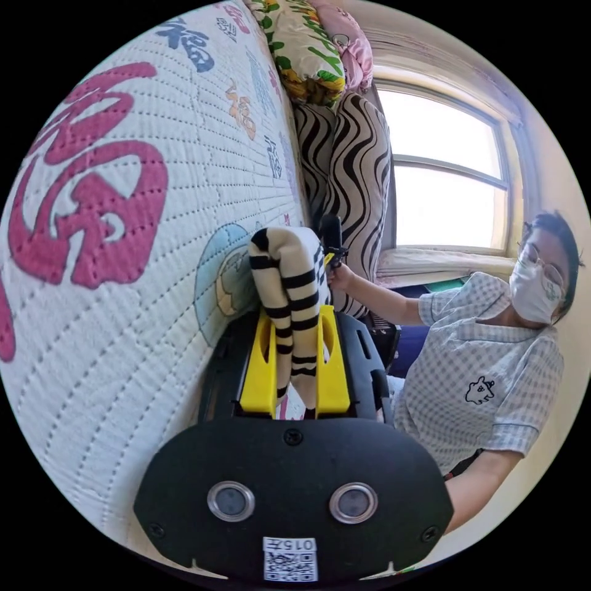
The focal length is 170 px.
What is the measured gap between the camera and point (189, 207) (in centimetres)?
6.6

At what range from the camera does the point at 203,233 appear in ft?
0.256

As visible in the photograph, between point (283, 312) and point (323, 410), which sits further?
point (283, 312)

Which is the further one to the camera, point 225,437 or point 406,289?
point 406,289

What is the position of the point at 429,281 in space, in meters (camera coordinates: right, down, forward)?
(0.841, -0.133, 0.923)

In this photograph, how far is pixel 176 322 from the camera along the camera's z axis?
6.2 cm

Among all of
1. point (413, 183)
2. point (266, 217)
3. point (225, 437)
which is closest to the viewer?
point (225, 437)

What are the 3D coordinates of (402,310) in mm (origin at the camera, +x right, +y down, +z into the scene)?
(307, 26, 456)

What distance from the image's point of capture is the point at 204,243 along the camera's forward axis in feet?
0.261

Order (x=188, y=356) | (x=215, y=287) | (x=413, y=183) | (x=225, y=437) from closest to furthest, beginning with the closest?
(x=225, y=437) → (x=188, y=356) → (x=215, y=287) → (x=413, y=183)

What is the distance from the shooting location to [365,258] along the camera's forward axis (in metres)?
0.620

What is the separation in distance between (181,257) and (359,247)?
0.611 m

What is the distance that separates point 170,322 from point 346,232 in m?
0.590

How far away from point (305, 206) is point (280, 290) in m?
0.599

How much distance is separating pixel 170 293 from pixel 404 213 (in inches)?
58.17

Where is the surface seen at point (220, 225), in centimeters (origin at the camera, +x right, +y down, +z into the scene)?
(-4.7, -4.6, 9.2)

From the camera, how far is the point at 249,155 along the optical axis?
0.121m

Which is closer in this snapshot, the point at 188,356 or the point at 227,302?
the point at 188,356

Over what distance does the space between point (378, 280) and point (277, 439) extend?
108.7 centimetres

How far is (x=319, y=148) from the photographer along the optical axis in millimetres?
564

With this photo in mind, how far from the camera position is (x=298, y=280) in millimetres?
89

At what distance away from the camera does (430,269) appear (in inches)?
37.10

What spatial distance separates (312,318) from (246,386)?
0.050m
